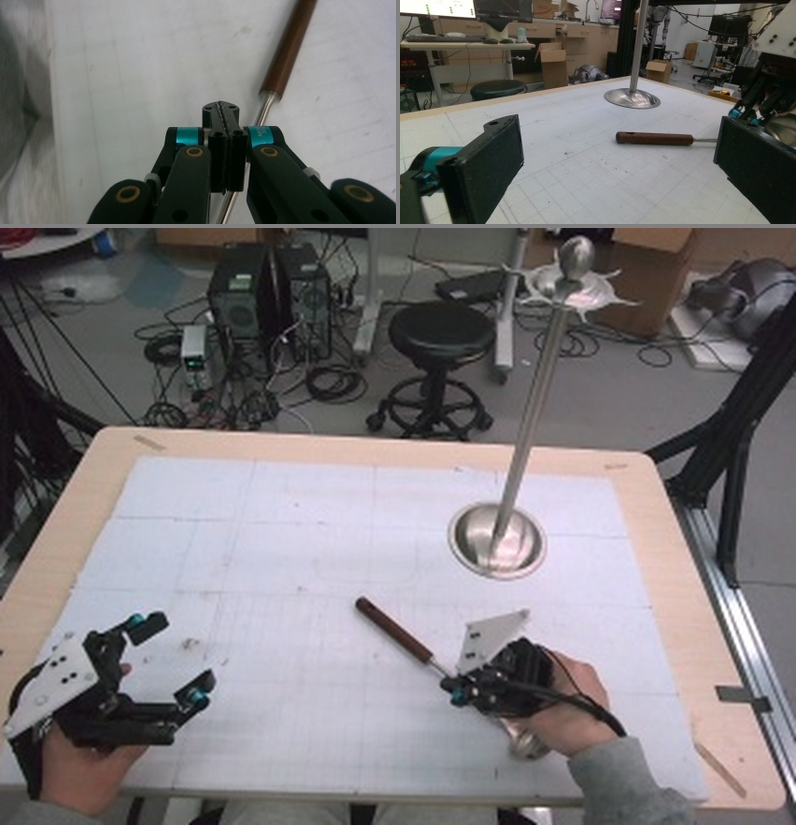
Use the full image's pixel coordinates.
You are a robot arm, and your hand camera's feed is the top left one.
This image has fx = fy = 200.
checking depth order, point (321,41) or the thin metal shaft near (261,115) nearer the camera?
thin metal shaft near (261,115)
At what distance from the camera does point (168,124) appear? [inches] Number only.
5.8
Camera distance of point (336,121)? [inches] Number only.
6.2
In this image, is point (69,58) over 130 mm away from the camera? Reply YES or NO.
YES
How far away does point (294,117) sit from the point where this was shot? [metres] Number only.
0.156
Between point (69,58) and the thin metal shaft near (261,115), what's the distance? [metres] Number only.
0.156
